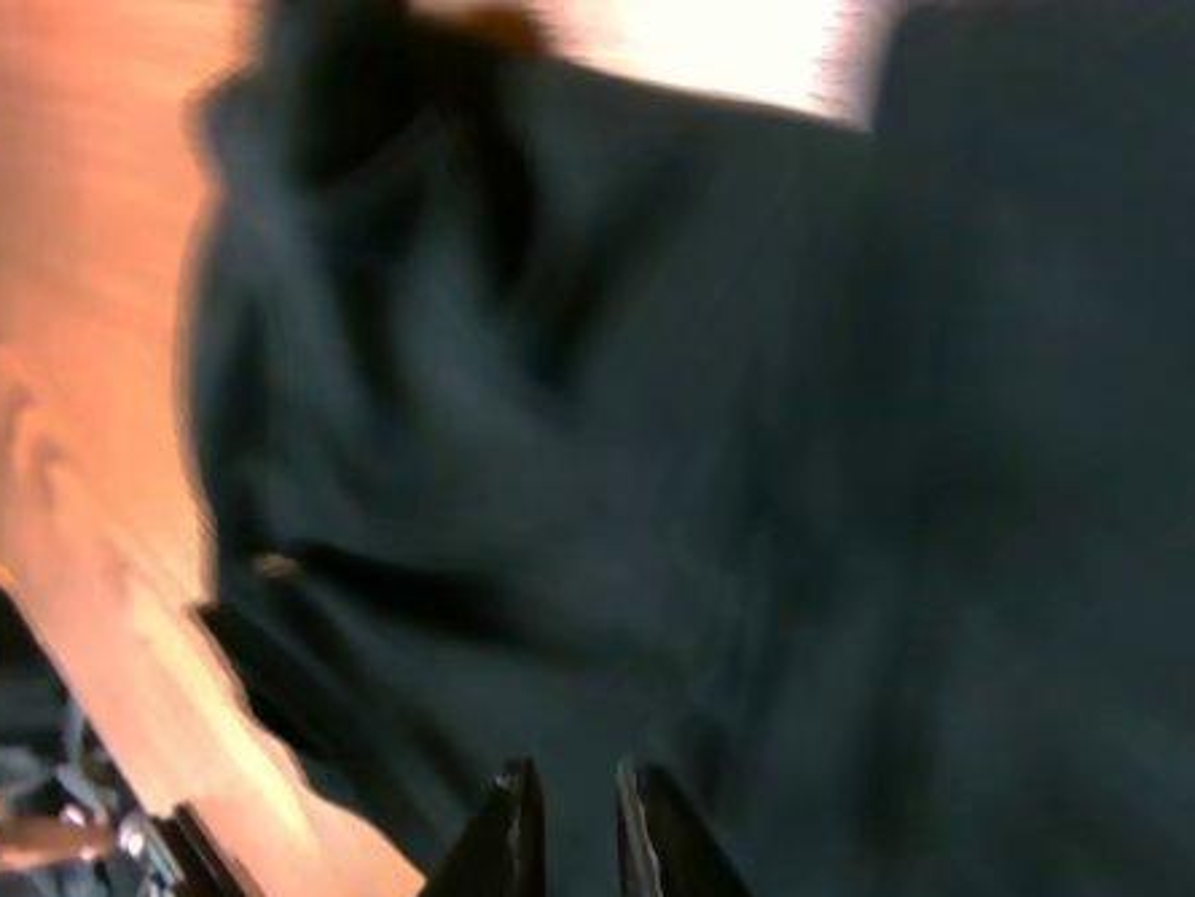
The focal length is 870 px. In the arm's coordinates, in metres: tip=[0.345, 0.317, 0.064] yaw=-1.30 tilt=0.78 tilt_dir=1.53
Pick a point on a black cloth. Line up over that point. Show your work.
Black cloth: pixel (841, 468)
Going straight down, the gripper lands at: (894, 624)
Error right in the picture ≈ -0.010 m
Error up in the picture ≈ 0.026 m
Picture right, in the arm's axes = (cos(yaw), sin(yaw)) = (cos(-1.30), sin(-1.30)) = (0.267, -0.964)
Picture up, in the arm's axes = (-sin(yaw), cos(yaw)) = (0.964, 0.267)
Move = error right × picture right + error up × picture up = -0.010 × (0.267, -0.964) + 0.026 × (0.964, 0.267) = (0.022, 0.017) m
Goal = tip + move = (0.345, 0.317) + (0.022, 0.017) = (0.367, 0.334) m
Length of the move = √(0.022² + 0.017²) = 0.028 m
Lined up already (within 0.02 m)? 0.028 ≥ 0.02, so no
